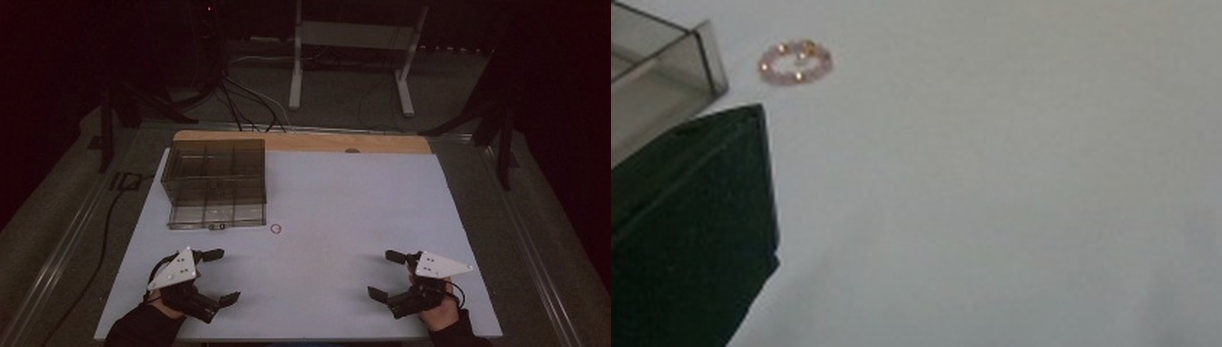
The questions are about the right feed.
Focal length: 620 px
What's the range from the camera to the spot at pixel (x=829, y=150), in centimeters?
21.9 cm.
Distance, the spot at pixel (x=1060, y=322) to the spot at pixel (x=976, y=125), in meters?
0.082 m.
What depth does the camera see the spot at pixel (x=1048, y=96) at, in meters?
0.234 m.
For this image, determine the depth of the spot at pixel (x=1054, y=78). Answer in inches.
9.5 in.
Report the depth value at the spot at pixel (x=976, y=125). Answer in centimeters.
22.4 cm.
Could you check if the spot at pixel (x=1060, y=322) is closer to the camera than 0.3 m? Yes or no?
Yes.
